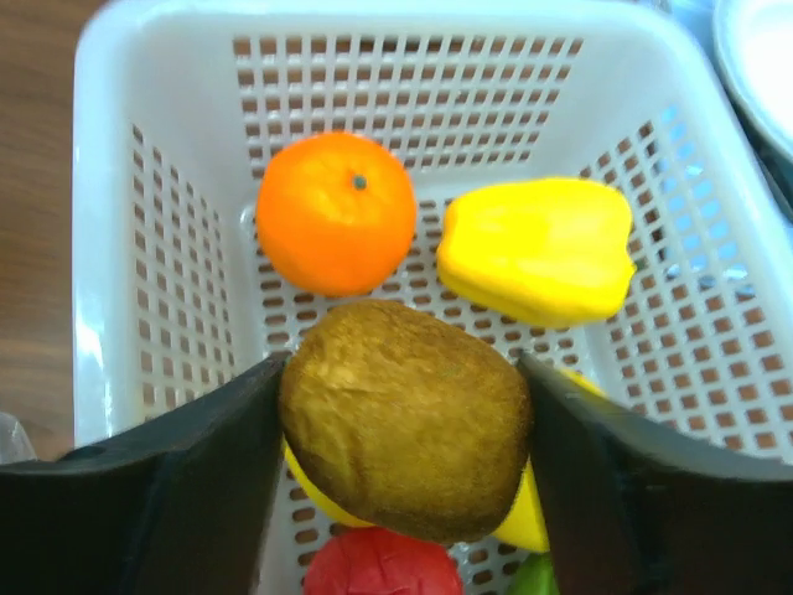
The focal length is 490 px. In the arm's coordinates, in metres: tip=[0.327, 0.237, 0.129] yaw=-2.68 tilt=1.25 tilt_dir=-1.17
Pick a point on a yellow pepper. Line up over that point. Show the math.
Yellow pepper: at (535, 248)
Where the gripper would land: (401, 363)
Gap right in the image ~ 0.072 m
Gap up in the image ~ 0.070 m
Image right, in the arm's axes = (cos(yaw), sin(yaw)) = (cos(-2.68), sin(-2.68)) = (-0.895, -0.445)
Image up, in the arm's axes = (-sin(yaw), cos(yaw)) = (0.445, -0.895)
Move = gap right * image right + gap up * image up = 0.072 * (-0.895, -0.445) + 0.070 * (0.445, -0.895) = (-0.033, -0.095) m
Goal = tip + move = (0.327, 0.237) + (-0.033, -0.095) = (0.294, 0.142) m
Distance to move = sqrt((-0.033)**2 + (-0.095)**2) = 0.101 m
Lined up before the move (within 0.02 m)? 0.101 >= 0.02, so no
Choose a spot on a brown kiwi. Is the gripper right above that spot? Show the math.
Brown kiwi: at (403, 415)
Where the gripper would land: (401, 363)
Gap right in the image ~ -0.006 m
Gap up in the image ~ -0.021 m
Image right, in the arm's axes = (cos(yaw), sin(yaw)) = (cos(-2.68), sin(-2.68)) = (-0.895, -0.445)
Image up, in the arm's axes = (-sin(yaw), cos(yaw)) = (0.445, -0.895)
Move = gap right * image right + gap up * image up = -0.006 * (-0.895, -0.445) + (-0.021) * (0.445, -0.895) = (-0.004, 0.021) m
Goal = tip + move = (0.327, 0.237) + (-0.004, 0.021) = (0.323, 0.258) m
Distance to move = sqrt((-0.004)**2 + 0.021**2) = 0.021 m
Lined up (within 0.02 m)? 0.021 >= 0.02, so no
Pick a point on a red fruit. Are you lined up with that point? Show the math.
Red fruit: at (378, 569)
Where the gripper would land: (401, 363)
Gap right in the image ~ 0.003 m
Gap up in the image ~ -0.064 m
Image right, in the arm's axes = (cos(yaw), sin(yaw)) = (cos(-2.68), sin(-2.68)) = (-0.895, -0.445)
Image up, in the arm's axes = (-sin(yaw), cos(yaw)) = (0.445, -0.895)
Move = gap right * image right + gap up * image up = 0.003 * (-0.895, -0.445) + (-0.064) * (0.445, -0.895) = (-0.031, 0.056) m
Goal = tip + move = (0.327, 0.237) + (-0.031, 0.056) = (0.296, 0.293) m
Distance to move = sqrt((-0.031)**2 + 0.056**2) = 0.064 m
Lined up (within 0.02 m)? 0.064 >= 0.02, so no
